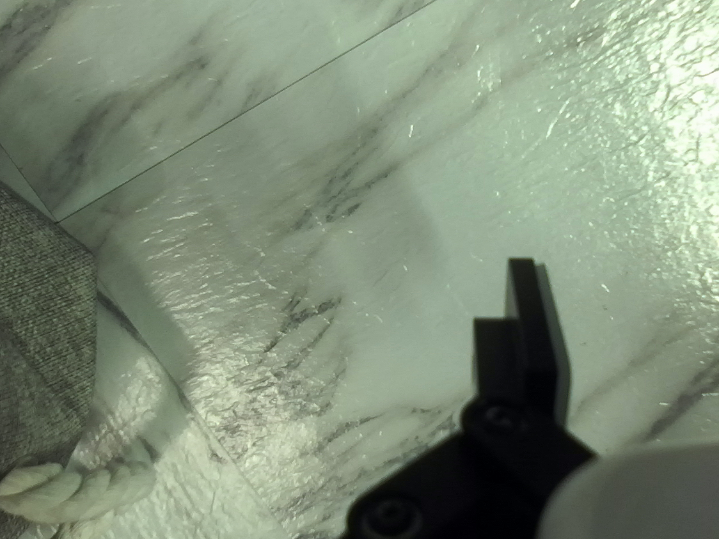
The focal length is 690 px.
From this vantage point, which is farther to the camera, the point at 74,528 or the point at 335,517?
the point at 335,517

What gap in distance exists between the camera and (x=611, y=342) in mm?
328

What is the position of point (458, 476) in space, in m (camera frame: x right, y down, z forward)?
(0.014, 0.030, 0.097)

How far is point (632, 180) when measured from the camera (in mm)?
311

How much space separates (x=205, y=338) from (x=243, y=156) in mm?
86

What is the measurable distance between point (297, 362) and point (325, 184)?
8.5 cm

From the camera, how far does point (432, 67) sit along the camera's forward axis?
11.91 inches

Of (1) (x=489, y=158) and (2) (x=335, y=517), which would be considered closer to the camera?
(1) (x=489, y=158)

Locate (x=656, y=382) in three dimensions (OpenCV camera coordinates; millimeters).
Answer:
(150, 57, 332)

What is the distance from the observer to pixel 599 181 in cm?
31.1

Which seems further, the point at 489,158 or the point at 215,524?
the point at 215,524

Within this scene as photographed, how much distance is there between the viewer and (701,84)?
0.988 ft

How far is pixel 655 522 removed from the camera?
0.065 metres

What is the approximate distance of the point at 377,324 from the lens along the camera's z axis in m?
0.328

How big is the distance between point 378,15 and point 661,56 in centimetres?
12.8

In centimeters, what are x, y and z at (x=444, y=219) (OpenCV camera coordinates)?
(4.0, -2.3, 31.6)

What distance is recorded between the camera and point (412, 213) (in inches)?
12.45

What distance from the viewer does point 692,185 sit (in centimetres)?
31.1

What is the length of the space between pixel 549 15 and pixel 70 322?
9.55 inches

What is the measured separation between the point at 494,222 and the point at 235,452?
167 mm
